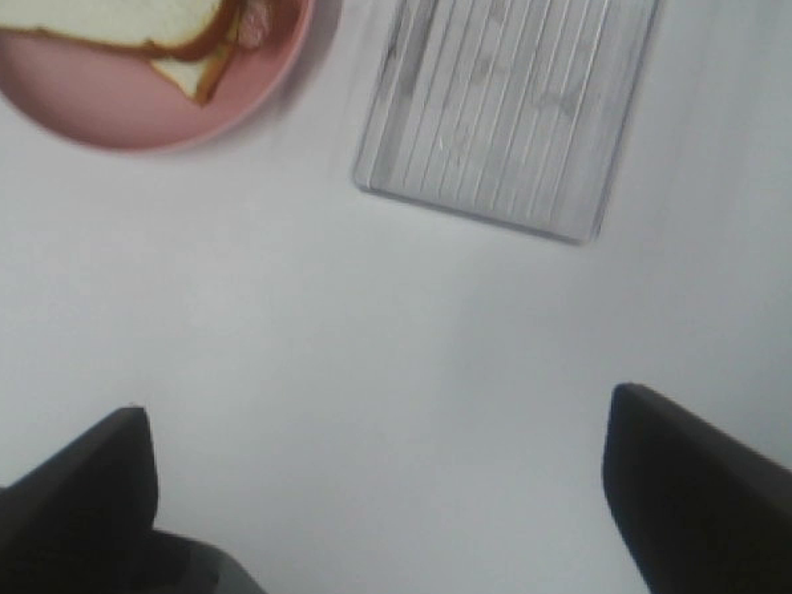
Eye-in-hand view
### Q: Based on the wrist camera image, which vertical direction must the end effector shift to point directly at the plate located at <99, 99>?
up

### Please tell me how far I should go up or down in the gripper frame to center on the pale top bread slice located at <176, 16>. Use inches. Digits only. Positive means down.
-2.8

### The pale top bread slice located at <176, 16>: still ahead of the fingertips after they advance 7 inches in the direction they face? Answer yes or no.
yes

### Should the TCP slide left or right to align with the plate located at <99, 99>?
left

